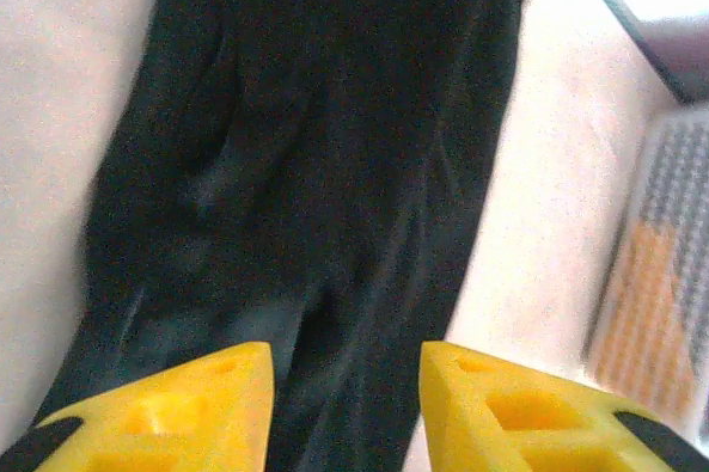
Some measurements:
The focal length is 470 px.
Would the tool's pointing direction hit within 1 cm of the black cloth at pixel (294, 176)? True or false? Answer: False.
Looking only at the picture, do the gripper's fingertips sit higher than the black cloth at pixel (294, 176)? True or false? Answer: False.
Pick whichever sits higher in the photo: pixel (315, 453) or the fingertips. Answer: The fingertips.
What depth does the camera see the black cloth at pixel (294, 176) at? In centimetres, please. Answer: Approx. 21.7 cm.
